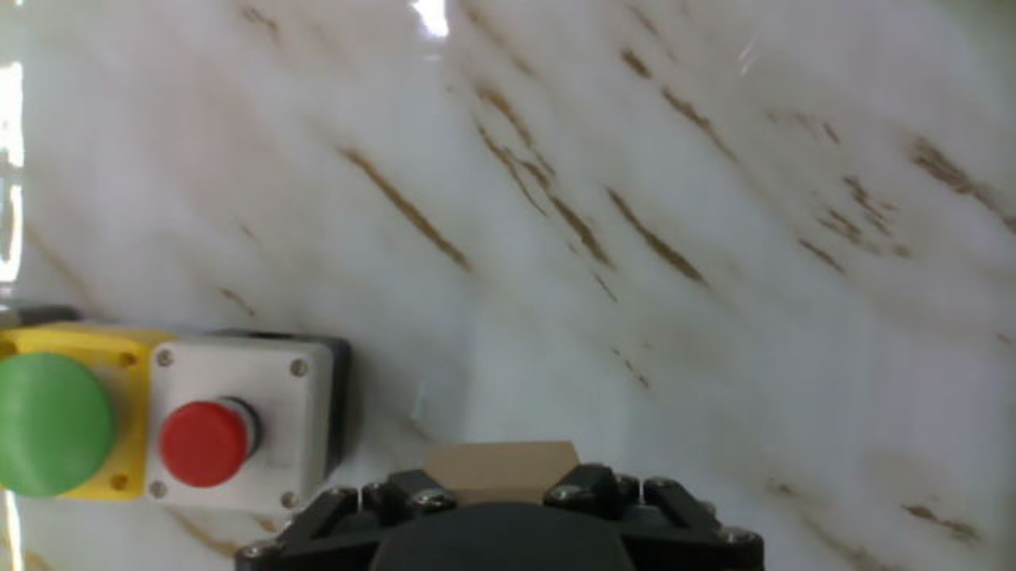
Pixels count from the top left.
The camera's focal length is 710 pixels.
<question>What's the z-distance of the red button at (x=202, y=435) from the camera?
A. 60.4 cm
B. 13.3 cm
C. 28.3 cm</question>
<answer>C</answer>
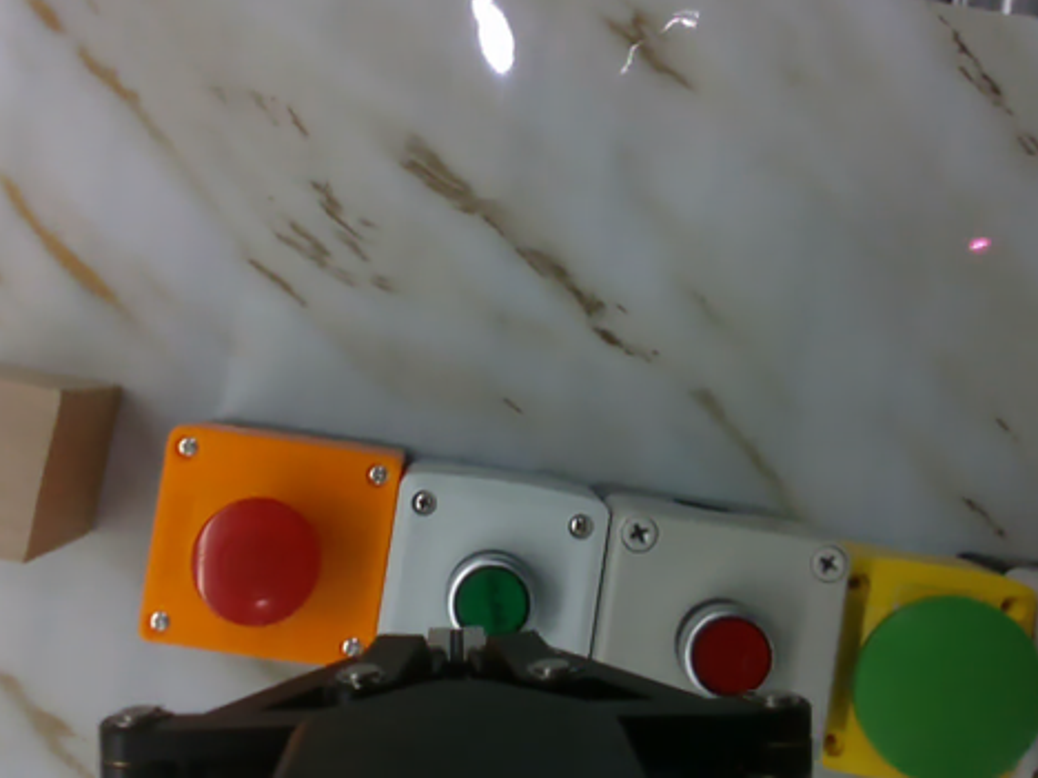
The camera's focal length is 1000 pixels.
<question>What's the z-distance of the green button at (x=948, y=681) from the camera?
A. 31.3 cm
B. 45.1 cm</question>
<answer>A</answer>
